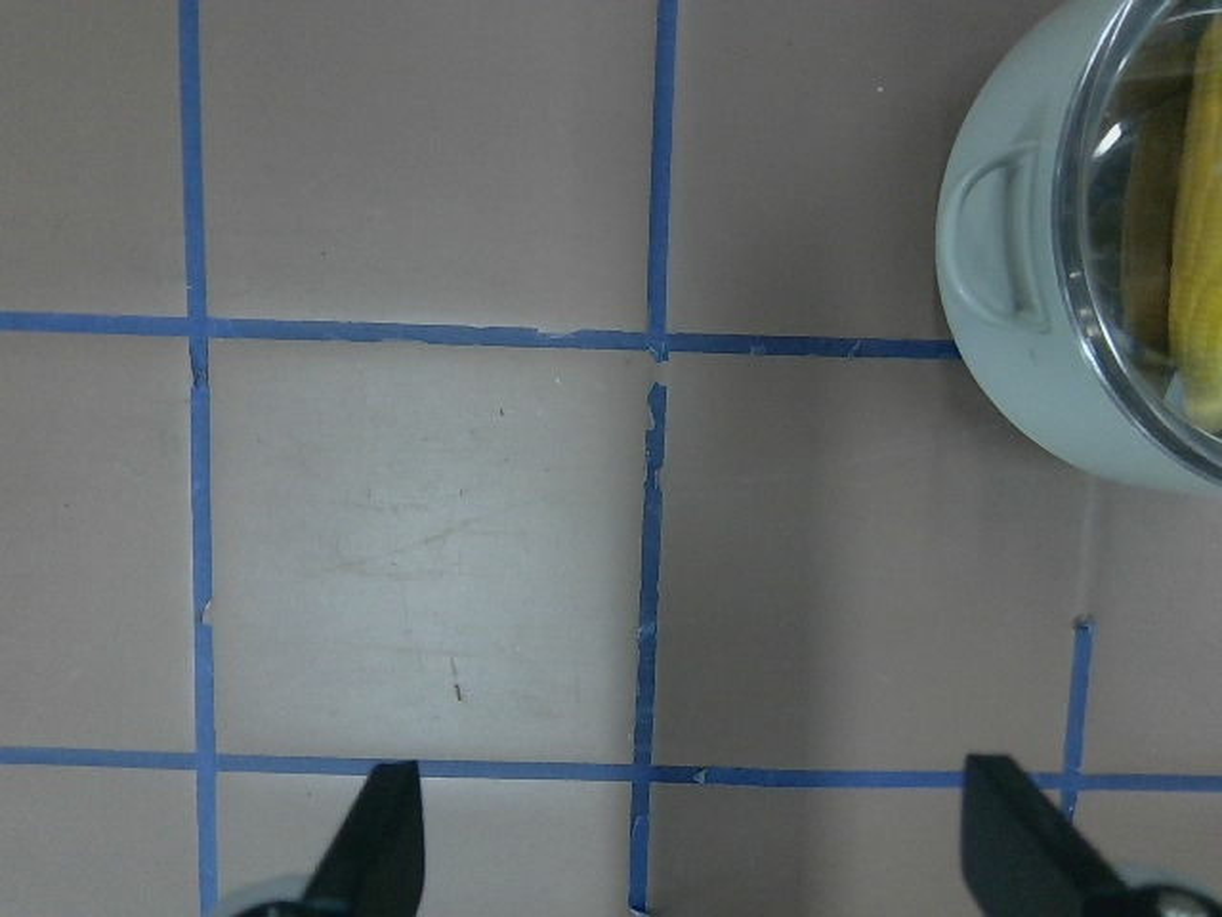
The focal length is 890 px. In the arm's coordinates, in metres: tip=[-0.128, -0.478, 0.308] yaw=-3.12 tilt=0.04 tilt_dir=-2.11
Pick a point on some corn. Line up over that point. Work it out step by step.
Corn: pixel (1190, 329)
Spot straight below the gripper: (631, 523)
Gap right in the image ≈ 0.245 m
Gap up in the image ≈ 0.091 m
Image right, in the arm's axes = (cos(yaw), sin(yaw)) = (cos(-3.12), sin(-3.12)) = (-1.000, -0.022)
Image up, in the arm's axes = (-sin(yaw), cos(yaw)) = (0.022, -1.000)
Move = gap right × image right + gap up × image up = 0.245 × (-1.000, -0.022) + 0.091 × (0.022, -1.000) = (-0.243, -0.096) m
New position = tip + move = (-0.128, -0.478) + (-0.243, -0.096) = (-0.371, -0.574) m
Distance to move = √((-0.243)² + (-0.096)²) = 0.261 m
Already lined up (within 0.02 m)? 0.261 ≥ 0.02, so no
